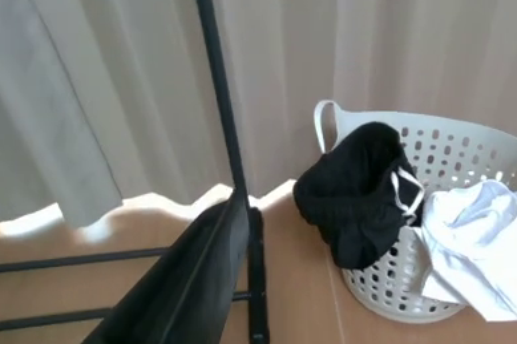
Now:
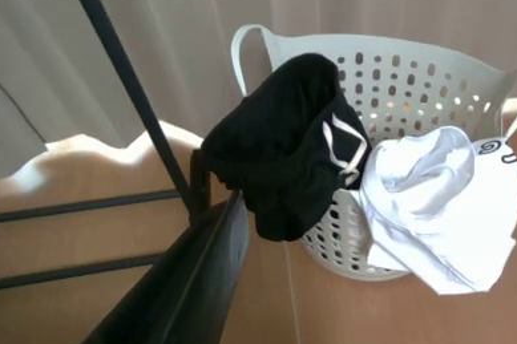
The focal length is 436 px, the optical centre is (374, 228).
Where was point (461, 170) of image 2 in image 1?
[505, 212]
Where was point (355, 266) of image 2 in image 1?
[402, 305]
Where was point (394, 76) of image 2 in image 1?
[433, 147]
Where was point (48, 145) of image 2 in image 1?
[124, 200]
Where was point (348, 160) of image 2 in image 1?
[409, 204]
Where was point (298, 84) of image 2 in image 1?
[363, 146]
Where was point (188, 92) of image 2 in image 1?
[253, 158]
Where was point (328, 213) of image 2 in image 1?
[389, 250]
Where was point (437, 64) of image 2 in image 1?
[471, 137]
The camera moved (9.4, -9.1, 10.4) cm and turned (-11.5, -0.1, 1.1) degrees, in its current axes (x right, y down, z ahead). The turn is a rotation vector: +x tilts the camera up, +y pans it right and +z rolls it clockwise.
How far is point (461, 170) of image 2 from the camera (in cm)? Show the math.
Match in image 1: (505, 212)
Lens distortion: small
Without the rotation = (505, 212) rotated by (11.5, 0.1, -1.1) degrees = (508, 120)
Disparity in y = 120 - 170 = -50 px
Pixels from centre = 120 - 228 = -108 px
Depth = (focal length * move down - pixels from centre * move ahead) / disparity = (436 * (-9.1) - (-108) * 10.4) / (-50) = (-3967.6 - (-1123.2)) / (-50) = -2844.4 / (-50) = 56.9 cm
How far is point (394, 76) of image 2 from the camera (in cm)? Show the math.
Match in image 1: (433, 147)
Lens distortion: small
Without the rotation = (433, 147) rotated by (11.5, 0.1, -1.1) degrees = (435, 50)
Disparity in x = 435 - 394 = 41 px
Pixels from centre = 435 - 374 = 61 px
Depth = (focal length * move right - pixels from centre * move ahead) / disparity = (436 * 9.4 - 61 * 10.4) / 41 = (4098.4 - 634.4) / 41 = 3464 / 41 = 84.5 cm
